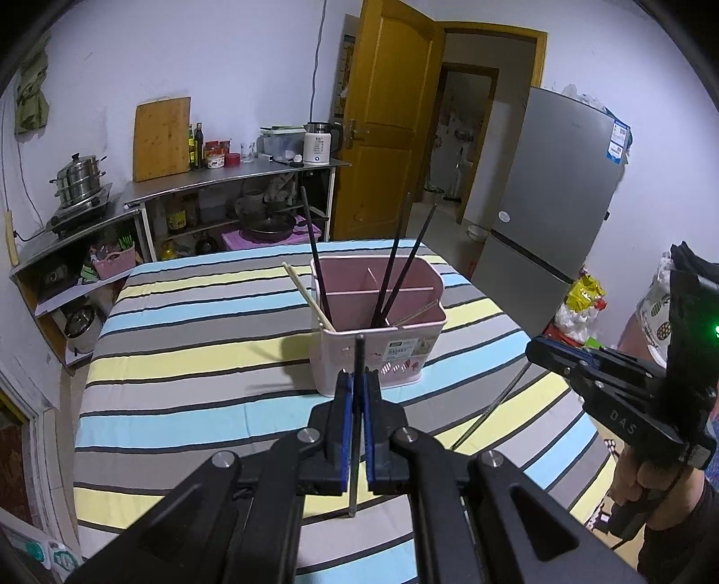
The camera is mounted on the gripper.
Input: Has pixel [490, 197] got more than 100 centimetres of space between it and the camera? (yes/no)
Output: yes
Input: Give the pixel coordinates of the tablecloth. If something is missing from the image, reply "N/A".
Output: [189, 324]
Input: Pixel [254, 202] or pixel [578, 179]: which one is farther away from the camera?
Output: pixel [254, 202]
